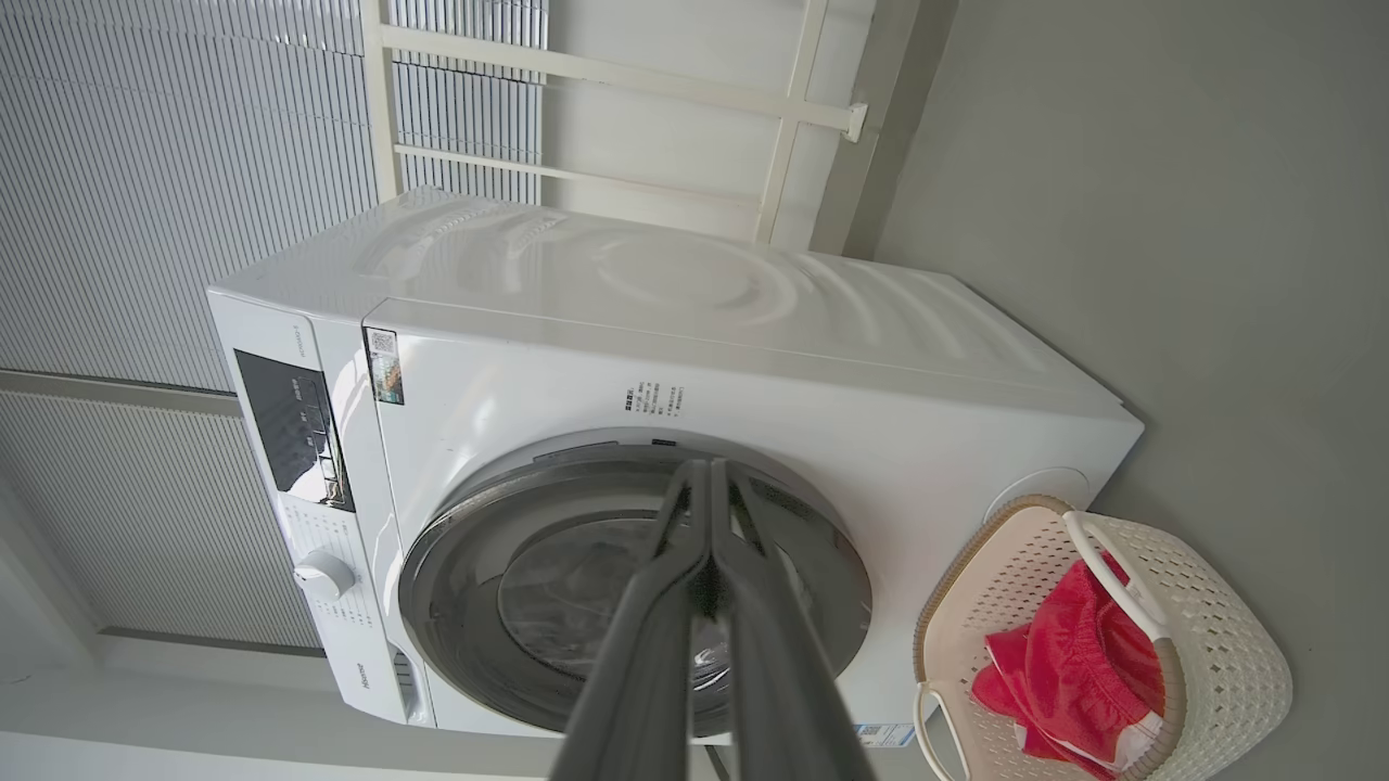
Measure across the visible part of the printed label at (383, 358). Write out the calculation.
Real span ~ 6.5 cm
Edge pixels: (380, 329), (389, 403)
Apparent span = sqrt((389 - 380)**2 + (403 - 329)**2) = 75 px
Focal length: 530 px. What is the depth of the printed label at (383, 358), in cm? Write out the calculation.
Distance from the camera = focal length * real span / apparent span = 530 * 6.5 / 75 = 45.9 cm
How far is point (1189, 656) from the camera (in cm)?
33.8
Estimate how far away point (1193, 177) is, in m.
0.497
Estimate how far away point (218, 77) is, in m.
1.201
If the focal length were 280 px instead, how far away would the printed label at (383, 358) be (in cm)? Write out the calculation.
Distance from the camera = focal length * real span / apparent span = 280 * 6.5 / 75 = 24.3 cm
